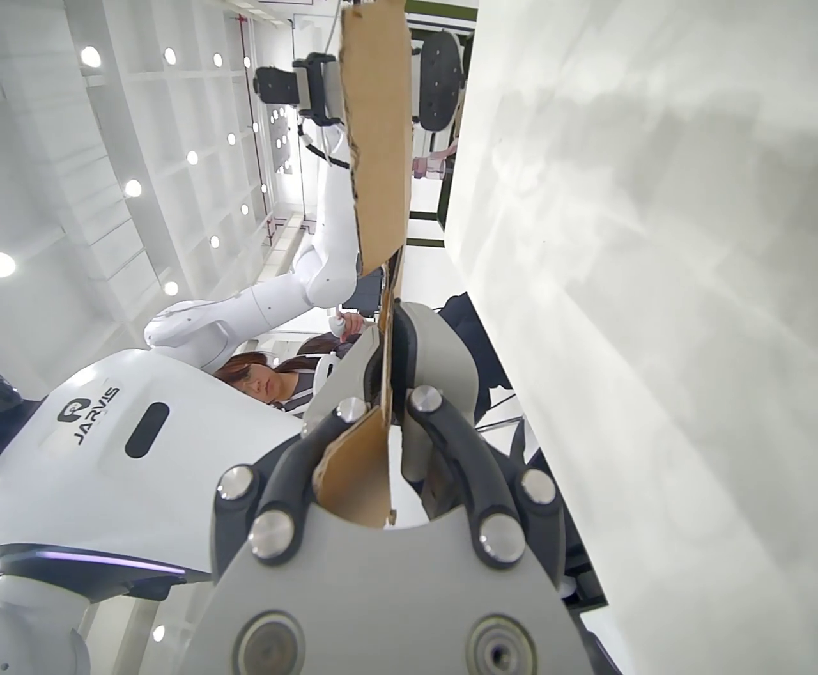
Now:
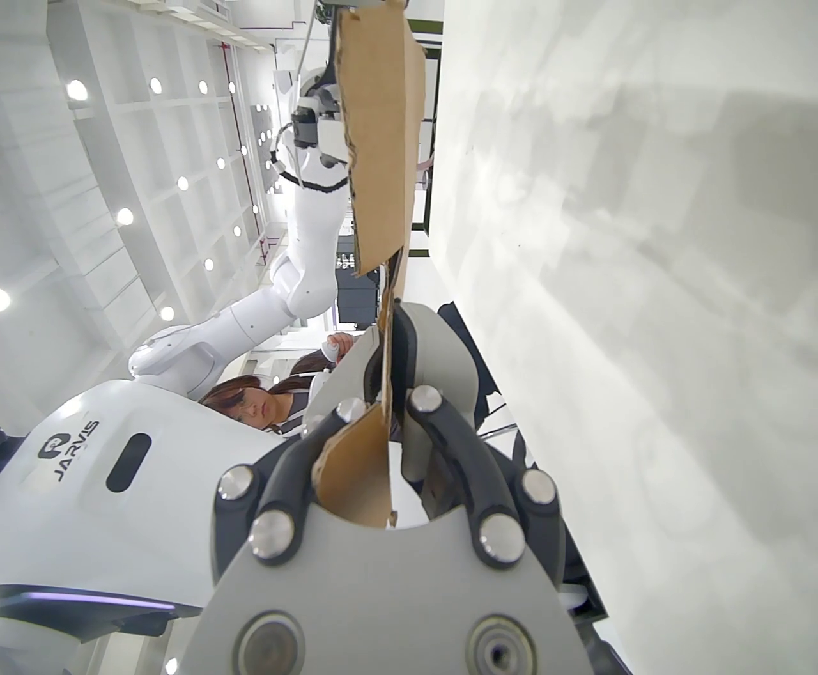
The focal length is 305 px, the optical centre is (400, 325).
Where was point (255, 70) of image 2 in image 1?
[272, 45]
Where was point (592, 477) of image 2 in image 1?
[594, 466]
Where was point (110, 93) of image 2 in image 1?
[123, 61]
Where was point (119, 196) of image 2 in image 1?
[128, 167]
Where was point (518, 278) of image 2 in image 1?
[535, 273]
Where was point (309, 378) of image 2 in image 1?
[315, 359]
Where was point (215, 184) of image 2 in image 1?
[224, 160]
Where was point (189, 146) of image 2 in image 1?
[200, 119]
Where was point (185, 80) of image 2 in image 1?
[199, 51]
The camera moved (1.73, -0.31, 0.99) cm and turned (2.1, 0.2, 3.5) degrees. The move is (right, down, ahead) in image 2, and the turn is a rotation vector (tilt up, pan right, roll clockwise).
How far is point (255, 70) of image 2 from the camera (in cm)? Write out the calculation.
In image 1: (272, 45)
Lens distortion: too large to triangulate
Depth ≈ 558.2 cm
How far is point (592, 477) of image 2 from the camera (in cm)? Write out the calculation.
In image 1: (594, 466)
Lens distortion: too large to triangulate
Depth ≈ 23.0 cm
